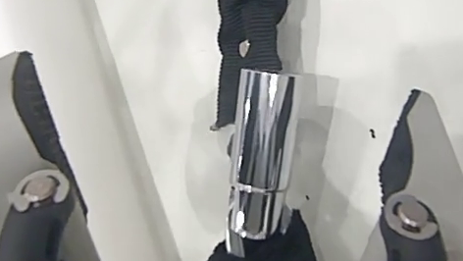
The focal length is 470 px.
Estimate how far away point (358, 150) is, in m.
0.151
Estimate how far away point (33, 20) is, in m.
0.198
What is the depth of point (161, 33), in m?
0.204
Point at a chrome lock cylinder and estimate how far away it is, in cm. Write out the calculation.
Location: (261, 157)
Edges: (252, 239), (270, 73)
Apparent size = √((270 - 252)² + (239 - 73)²) = 167 px
Physical size ≈ 4.9 cm
Distance from the camera = focal length · physical size / apparent size = 470 · 4.9 / 167 = 13.8 cm
